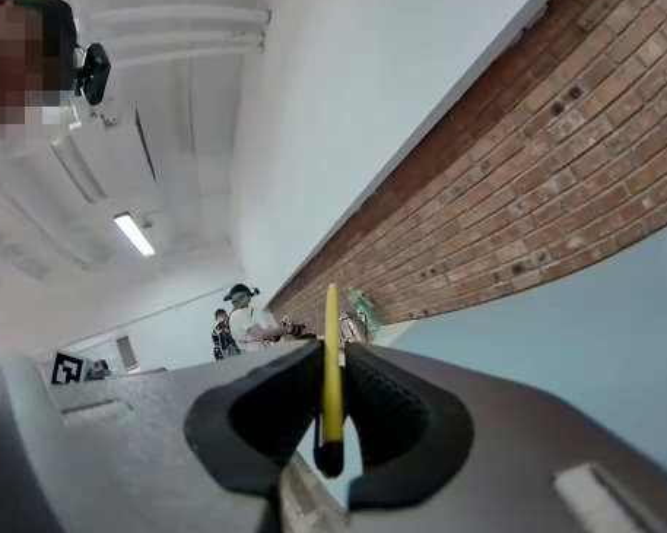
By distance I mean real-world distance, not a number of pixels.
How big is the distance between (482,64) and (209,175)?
294.2 cm

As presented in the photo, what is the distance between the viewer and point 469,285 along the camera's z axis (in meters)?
0.818

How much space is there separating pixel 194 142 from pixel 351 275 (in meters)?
2.111

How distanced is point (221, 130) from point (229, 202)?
1.415 m

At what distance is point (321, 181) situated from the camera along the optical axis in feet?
3.662

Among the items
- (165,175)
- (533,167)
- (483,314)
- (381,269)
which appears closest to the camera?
(533,167)

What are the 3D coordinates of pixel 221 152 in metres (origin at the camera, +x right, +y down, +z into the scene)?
(-1.315, -1.291, 2.200)

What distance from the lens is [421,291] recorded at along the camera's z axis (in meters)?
1.038

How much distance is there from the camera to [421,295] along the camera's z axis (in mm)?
1049

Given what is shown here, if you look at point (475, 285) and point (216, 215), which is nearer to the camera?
point (475, 285)

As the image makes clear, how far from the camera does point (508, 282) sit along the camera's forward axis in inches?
26.82

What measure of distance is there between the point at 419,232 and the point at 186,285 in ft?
13.912

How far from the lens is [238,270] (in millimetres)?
4166

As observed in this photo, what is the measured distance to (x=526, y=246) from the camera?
590 millimetres

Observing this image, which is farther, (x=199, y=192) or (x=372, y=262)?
(x=199, y=192)

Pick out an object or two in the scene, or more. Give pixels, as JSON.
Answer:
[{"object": "yellow knife", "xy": [330, 371]}]

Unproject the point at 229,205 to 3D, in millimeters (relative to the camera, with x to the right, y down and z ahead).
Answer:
(-1666, -953, 3270)

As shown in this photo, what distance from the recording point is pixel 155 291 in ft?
11.472
